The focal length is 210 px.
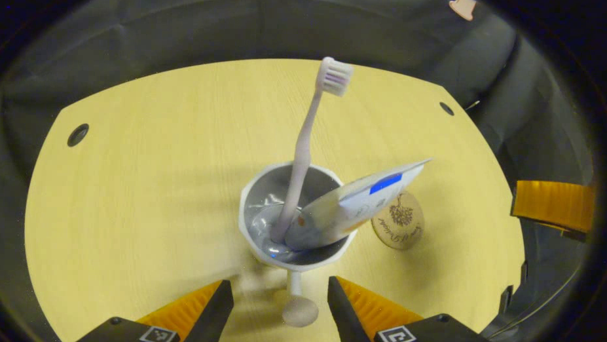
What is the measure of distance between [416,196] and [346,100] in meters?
0.24

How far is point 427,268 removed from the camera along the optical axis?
23.4cm

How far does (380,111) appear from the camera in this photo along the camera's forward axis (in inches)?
15.54

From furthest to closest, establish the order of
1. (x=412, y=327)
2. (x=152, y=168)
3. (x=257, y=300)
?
(x=152, y=168) → (x=257, y=300) → (x=412, y=327)

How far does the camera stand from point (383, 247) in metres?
0.24

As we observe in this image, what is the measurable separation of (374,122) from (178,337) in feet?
1.37

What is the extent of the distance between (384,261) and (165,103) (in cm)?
46.4

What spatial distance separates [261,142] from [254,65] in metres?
0.27

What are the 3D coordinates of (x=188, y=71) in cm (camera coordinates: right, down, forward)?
(-25.4, -27.5, 37.9)

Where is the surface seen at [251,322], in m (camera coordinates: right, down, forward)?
(-0.051, 0.183, 0.161)

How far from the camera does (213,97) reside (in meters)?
0.33

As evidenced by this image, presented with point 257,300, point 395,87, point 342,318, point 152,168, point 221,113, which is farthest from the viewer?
point 395,87

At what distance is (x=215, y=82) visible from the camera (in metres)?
0.36

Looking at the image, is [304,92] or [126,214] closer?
[126,214]

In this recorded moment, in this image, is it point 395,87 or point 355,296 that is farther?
point 395,87

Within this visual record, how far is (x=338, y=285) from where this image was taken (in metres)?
0.12

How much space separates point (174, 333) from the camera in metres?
0.05

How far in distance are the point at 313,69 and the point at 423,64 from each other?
50.1cm

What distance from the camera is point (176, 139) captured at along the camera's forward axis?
0.27 m

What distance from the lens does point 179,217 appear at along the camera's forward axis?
20.8 cm

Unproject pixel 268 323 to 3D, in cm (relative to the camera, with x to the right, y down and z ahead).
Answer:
(-3.2, 18.5, 16.4)

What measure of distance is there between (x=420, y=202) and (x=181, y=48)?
0.64 metres
